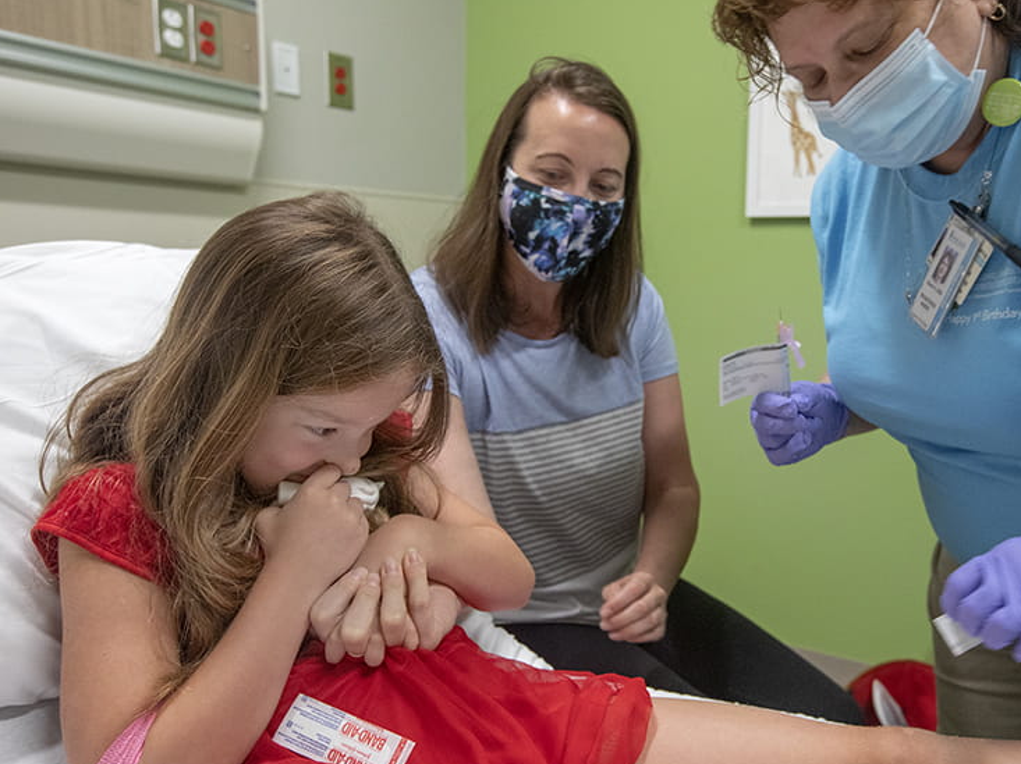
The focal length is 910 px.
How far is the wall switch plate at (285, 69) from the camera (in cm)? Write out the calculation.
Endpoints: (284, 42), (286, 96)
Physical span: about 12.7 cm
Apparent span = sqrt((286 - 284)^2 + (96 - 42)^2) = 54 px
Depth = focal length * physical span / apparent span = 910 * 12.7 / 54 = 214.0 cm
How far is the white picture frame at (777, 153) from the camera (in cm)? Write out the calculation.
Endpoints: (789, 79), (786, 220)
Physical span: about 34.7 cm
Apparent span = sqrt((789 - 786)^2 + (220 - 79)^2) = 141 px
Depth = focal length * physical span / apparent span = 910 * 34.7 / 141 = 224.0 cm
